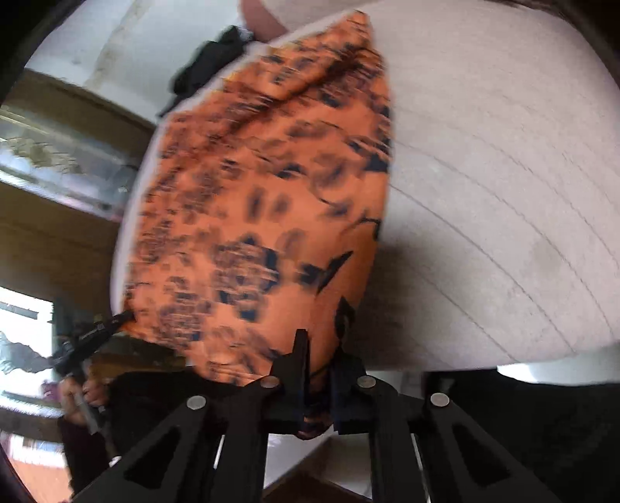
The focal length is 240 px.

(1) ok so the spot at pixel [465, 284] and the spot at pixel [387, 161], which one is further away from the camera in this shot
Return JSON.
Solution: {"result": "spot at pixel [387, 161]"}
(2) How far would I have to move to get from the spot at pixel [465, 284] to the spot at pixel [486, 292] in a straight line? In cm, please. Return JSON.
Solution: {"result_cm": 1.4}
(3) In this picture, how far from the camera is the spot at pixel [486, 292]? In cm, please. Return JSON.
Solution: {"result_cm": 10.7}
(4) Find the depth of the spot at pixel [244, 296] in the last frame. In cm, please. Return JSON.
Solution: {"result_cm": 18.1}
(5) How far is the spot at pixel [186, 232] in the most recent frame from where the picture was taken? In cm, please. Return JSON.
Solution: {"result_cm": 25.0}
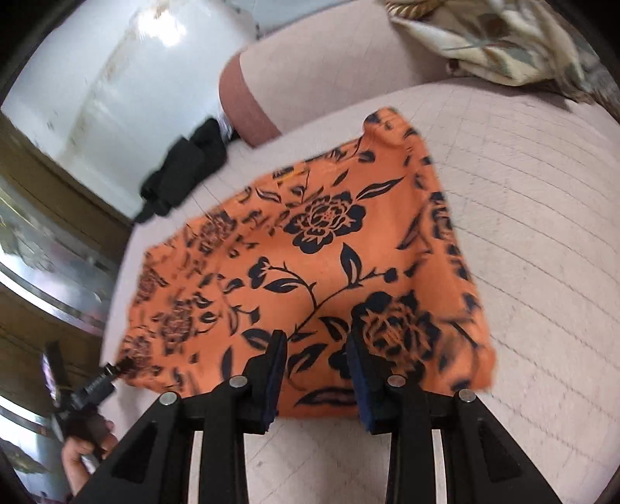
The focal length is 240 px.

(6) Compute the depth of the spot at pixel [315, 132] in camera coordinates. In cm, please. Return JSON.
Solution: {"result_cm": 41.0}
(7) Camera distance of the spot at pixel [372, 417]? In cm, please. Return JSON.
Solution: {"result_cm": 6.7}
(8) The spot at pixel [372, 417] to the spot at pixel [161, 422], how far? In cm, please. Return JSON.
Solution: {"result_cm": 6.8}
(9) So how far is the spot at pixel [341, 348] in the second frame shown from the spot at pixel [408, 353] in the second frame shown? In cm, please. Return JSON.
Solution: {"result_cm": 4.8}
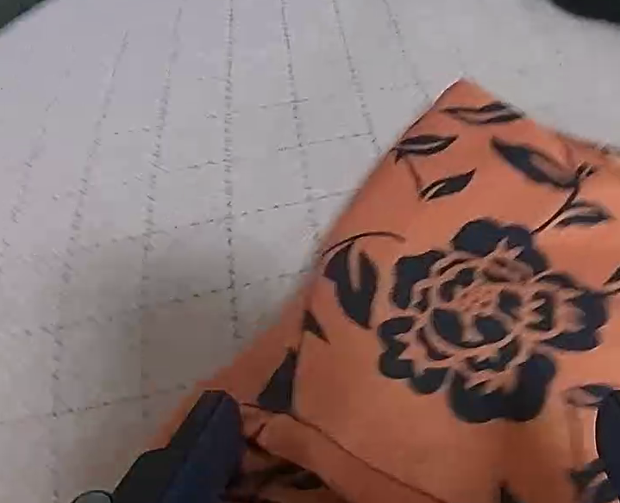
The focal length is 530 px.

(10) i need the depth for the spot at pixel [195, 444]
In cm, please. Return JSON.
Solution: {"result_cm": 9.3}
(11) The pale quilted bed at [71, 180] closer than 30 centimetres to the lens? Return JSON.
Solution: {"result": true}
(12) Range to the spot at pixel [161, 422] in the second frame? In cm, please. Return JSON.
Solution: {"result_cm": 5.1}
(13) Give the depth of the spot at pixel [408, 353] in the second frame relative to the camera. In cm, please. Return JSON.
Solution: {"result_cm": 13.5}
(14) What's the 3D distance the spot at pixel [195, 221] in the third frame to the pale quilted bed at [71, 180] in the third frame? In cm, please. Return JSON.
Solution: {"result_cm": 5.9}
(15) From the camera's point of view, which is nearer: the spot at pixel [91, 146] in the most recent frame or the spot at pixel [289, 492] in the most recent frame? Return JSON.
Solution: {"result": "spot at pixel [289, 492] in the most recent frame"}
